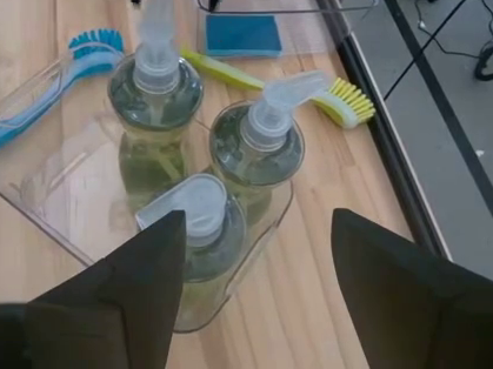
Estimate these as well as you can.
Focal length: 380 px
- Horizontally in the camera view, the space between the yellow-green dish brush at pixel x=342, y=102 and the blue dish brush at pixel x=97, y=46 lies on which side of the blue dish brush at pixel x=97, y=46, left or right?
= right
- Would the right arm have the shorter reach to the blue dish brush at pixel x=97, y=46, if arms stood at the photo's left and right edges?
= no
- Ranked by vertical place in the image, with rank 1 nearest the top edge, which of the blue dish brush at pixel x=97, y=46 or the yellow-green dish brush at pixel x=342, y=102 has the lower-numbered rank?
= the blue dish brush
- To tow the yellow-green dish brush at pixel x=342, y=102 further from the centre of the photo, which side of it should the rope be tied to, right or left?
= right
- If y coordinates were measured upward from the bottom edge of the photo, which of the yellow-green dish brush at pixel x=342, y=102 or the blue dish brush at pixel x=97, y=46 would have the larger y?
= the blue dish brush
